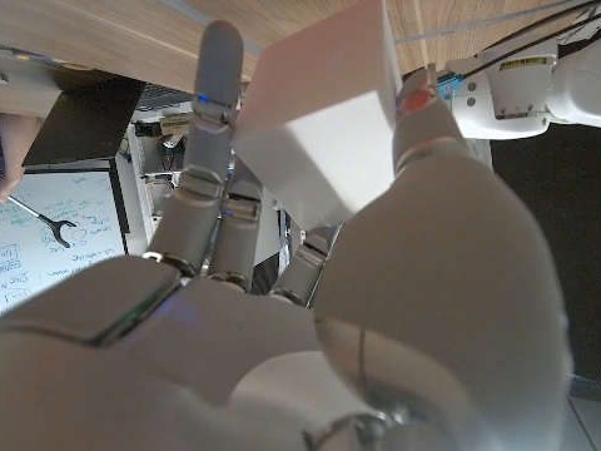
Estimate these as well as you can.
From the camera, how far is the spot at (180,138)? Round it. 1.87 m, roughly.
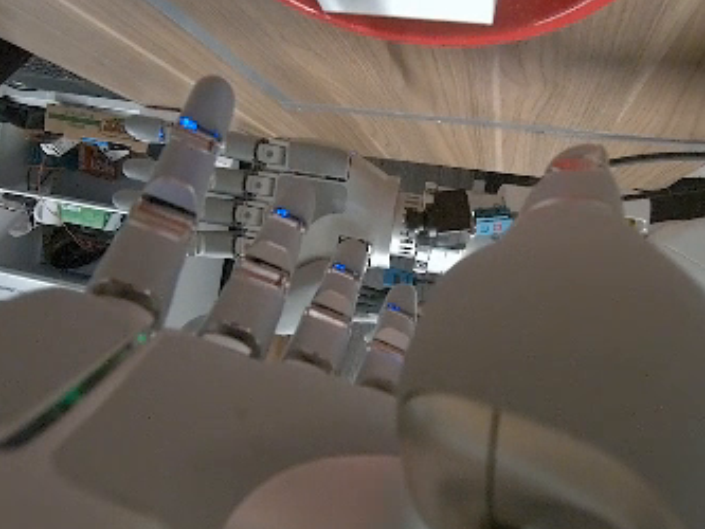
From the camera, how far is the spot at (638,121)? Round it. 0.39 m, roughly.
